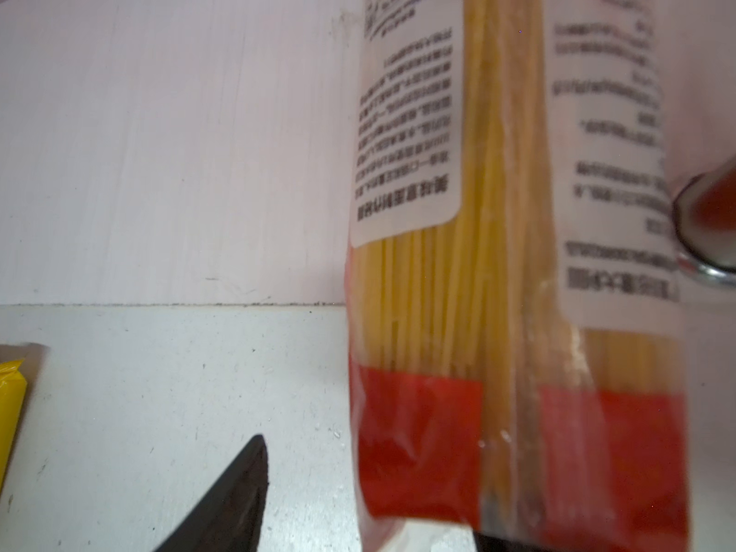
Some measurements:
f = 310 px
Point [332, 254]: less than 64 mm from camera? No
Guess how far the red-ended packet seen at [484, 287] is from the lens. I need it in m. 0.06 m
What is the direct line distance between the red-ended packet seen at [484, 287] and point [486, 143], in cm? 3 cm
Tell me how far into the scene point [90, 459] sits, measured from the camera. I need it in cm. 20 cm
